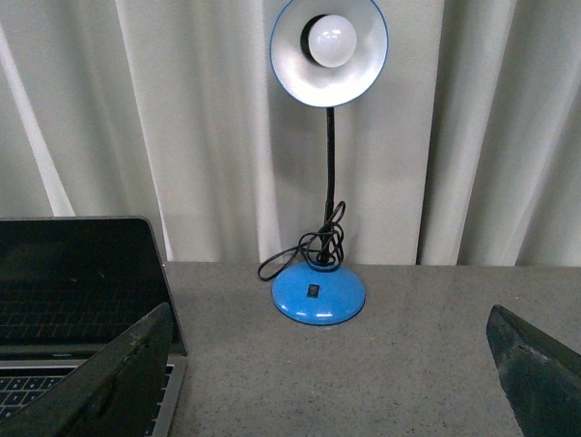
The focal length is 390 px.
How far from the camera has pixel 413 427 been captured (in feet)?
1.282

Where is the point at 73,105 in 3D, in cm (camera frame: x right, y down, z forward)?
(-30.4, -15.8, 53.9)

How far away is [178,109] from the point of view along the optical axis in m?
0.533

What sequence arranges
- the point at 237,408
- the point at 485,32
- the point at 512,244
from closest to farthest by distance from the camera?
the point at 237,408
the point at 485,32
the point at 512,244

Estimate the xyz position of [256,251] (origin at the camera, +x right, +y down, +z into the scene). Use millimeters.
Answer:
(-60, 59, 674)

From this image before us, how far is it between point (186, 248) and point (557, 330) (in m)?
0.566

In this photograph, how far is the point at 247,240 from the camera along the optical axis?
2.206 ft

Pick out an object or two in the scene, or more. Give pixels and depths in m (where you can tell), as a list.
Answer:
- laptop (69, 300)
- lamp (331, 166): 0.521 m

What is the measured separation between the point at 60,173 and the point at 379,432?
551 millimetres

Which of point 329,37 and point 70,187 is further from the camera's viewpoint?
point 70,187

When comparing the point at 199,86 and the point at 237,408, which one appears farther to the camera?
the point at 199,86

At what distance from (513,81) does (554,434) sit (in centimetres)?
56.4

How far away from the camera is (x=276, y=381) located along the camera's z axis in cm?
44.3

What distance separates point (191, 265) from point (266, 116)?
287 mm

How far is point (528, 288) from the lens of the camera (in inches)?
23.32

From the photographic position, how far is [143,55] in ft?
1.606

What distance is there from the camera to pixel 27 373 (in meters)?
0.455

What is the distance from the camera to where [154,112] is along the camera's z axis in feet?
1.735
